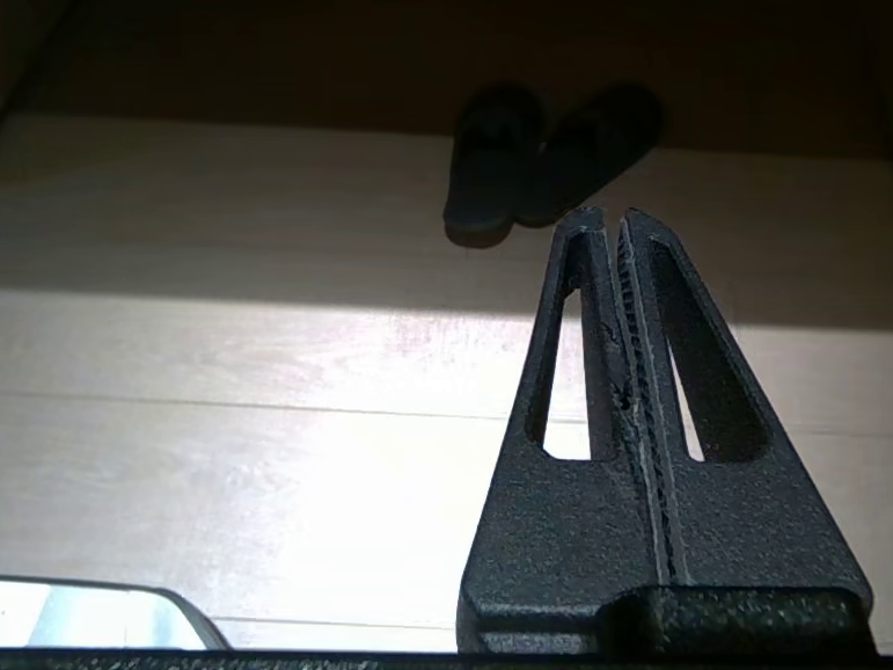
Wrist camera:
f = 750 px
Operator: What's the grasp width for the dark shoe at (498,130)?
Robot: roughly 0.101 m
